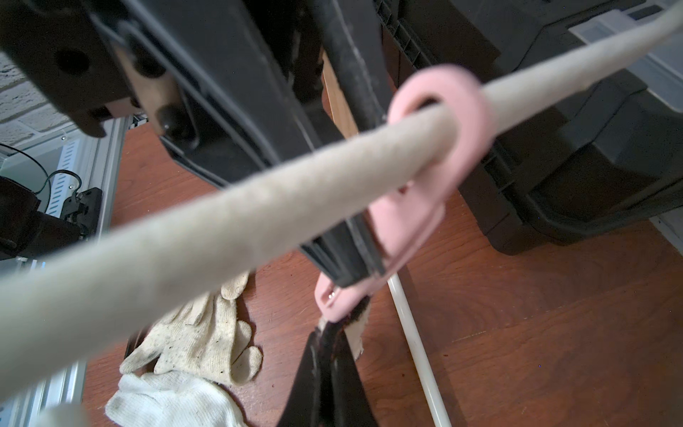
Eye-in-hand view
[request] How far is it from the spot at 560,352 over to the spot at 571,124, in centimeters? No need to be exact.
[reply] My estimate is 21 centimeters.
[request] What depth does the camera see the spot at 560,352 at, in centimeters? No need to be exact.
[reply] I'd say 23 centimeters.
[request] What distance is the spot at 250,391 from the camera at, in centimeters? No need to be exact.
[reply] That's 27 centimeters.
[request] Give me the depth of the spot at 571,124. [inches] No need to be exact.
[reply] The camera is 6 inches from the spot at 571,124.
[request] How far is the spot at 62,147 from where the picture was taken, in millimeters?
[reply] 507 millimeters from the camera.
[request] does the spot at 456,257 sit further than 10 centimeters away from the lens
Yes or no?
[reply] Yes.
